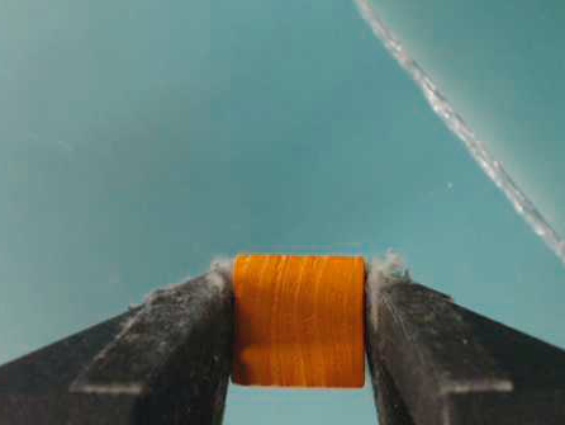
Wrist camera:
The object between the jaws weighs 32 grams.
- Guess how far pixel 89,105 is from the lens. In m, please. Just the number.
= 0.316
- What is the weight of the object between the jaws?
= The object between the jaws weighs 32 grams.
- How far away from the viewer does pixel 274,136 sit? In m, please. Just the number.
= 0.309
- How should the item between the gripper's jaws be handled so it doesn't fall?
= Keep a steady grip on its two opposite sides until it is resting on a surface.
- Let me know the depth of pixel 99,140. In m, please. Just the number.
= 0.313
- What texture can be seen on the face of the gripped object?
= Fine, wavy ridges
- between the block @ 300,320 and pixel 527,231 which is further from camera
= pixel 527,231
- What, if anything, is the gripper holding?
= An orange block
